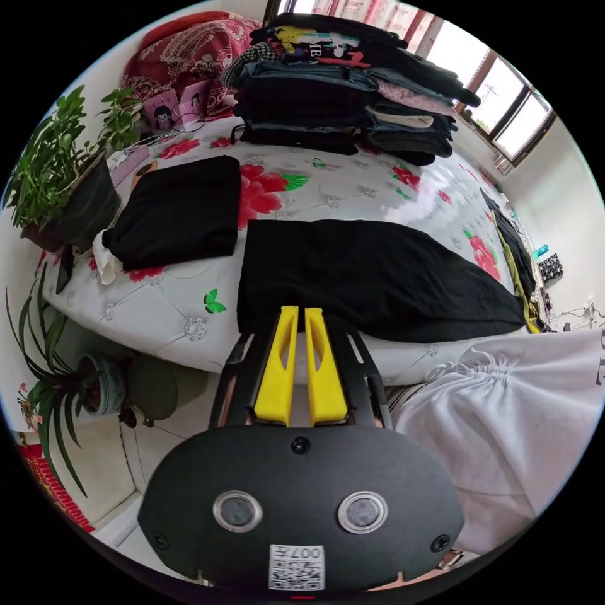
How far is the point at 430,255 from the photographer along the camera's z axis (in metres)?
0.273

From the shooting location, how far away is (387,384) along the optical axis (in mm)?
235

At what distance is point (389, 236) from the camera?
0.260 metres

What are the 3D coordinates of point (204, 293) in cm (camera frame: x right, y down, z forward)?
(-13.2, -1.8, 21.3)

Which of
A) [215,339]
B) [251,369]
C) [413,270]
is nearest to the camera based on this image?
[251,369]

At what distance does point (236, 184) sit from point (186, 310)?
0.770 ft

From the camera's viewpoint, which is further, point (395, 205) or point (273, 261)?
point (395, 205)

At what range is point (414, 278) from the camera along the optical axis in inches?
9.98

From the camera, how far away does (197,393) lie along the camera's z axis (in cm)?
70.4

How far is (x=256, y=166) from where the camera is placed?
30.3cm

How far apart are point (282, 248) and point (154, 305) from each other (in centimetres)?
20.0

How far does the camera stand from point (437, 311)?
0.250 m

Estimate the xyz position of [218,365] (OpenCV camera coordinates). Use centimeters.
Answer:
(-11.0, 7.5, 20.5)

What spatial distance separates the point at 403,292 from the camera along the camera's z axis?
9.55 inches

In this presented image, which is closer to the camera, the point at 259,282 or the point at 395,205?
the point at 259,282

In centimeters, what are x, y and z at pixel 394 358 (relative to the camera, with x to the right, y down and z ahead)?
(13.0, 7.5, 22.9)

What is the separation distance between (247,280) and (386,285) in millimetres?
190

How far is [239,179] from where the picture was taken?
26.8 cm

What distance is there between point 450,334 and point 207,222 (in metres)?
0.440

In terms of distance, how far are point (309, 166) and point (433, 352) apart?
44.5 centimetres

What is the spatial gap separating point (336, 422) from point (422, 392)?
23.0cm

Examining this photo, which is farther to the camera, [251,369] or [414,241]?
[414,241]

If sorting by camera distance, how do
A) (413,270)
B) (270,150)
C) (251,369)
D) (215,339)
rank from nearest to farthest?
1. (251,369)
2. (215,339)
3. (413,270)
4. (270,150)
